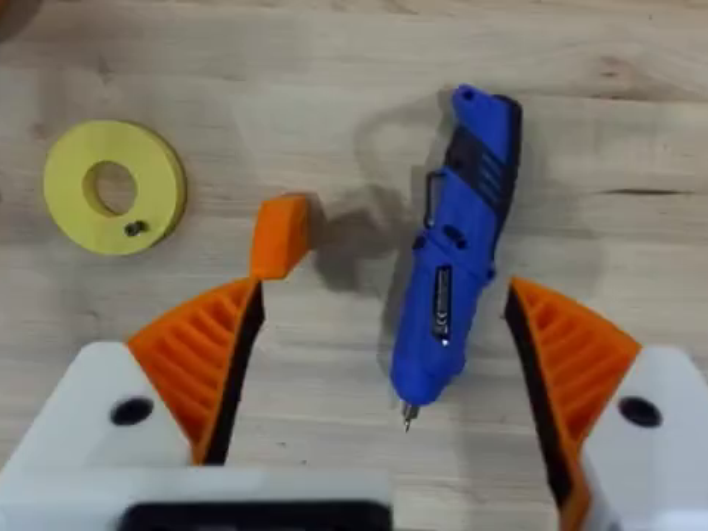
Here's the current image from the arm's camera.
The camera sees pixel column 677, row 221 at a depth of 35.7 centimetres.
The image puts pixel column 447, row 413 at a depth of 39.6 centimetres.
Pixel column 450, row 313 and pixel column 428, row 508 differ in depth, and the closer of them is pixel column 450, row 313.
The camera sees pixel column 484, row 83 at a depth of 34.6 centimetres.
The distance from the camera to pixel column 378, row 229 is 37.1 centimetres.
